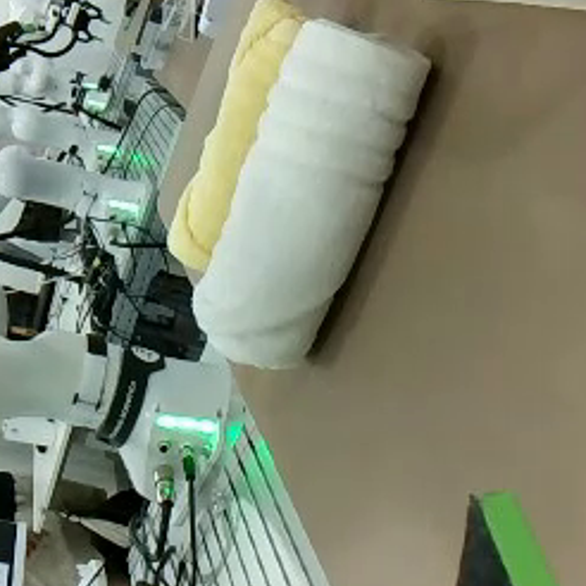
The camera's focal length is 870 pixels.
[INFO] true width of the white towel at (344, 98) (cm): 8.2
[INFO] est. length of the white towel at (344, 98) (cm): 20.7
